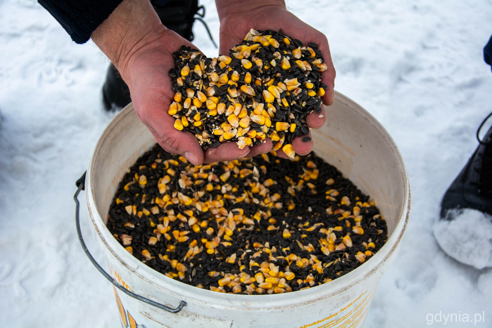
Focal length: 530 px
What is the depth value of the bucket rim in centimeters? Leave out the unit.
43

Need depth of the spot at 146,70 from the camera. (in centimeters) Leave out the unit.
51

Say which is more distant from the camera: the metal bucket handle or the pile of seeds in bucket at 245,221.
pile of seeds in bucket

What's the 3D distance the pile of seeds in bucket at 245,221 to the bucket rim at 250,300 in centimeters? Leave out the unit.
16

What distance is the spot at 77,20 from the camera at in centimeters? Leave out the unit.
48

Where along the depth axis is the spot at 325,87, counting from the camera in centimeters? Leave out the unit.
53

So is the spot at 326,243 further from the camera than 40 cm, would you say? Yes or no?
yes

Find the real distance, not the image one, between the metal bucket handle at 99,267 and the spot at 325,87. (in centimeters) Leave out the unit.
27

